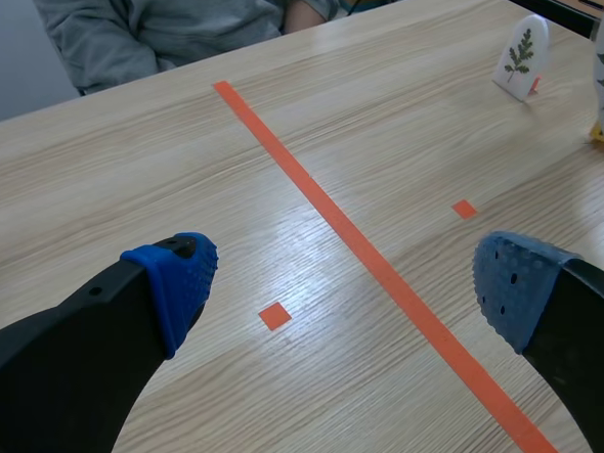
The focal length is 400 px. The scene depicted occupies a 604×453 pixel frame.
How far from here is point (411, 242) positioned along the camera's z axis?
0.376 meters

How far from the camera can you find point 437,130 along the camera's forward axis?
478 mm

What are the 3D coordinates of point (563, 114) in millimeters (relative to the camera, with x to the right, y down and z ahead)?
(330, -143, 496)

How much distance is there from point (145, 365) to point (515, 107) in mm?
547

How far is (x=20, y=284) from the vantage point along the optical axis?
351 mm

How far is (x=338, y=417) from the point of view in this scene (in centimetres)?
28.2

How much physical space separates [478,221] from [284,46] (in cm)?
38.7

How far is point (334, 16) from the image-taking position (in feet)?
2.667

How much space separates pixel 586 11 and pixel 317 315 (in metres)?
0.719

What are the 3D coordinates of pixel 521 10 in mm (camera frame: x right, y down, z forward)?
(371, -366, 669)

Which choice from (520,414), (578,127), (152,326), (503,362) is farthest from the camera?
(578,127)

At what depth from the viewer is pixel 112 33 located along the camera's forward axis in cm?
70.1

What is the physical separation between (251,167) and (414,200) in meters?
0.176

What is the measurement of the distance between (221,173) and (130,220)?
0.103 meters

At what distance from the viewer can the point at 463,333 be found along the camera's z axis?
31.9 centimetres

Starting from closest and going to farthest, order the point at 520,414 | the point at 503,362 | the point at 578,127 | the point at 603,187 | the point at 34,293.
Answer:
the point at 520,414
the point at 503,362
the point at 34,293
the point at 603,187
the point at 578,127

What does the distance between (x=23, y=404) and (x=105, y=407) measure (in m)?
0.020

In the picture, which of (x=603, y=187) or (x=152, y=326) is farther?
(x=603, y=187)

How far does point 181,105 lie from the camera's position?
507 mm

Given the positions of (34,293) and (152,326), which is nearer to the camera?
(152,326)

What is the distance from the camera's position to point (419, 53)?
1.919ft

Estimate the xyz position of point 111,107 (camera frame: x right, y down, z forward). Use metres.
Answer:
(-0.236, -0.147, 0.504)

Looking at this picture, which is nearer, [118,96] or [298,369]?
[298,369]
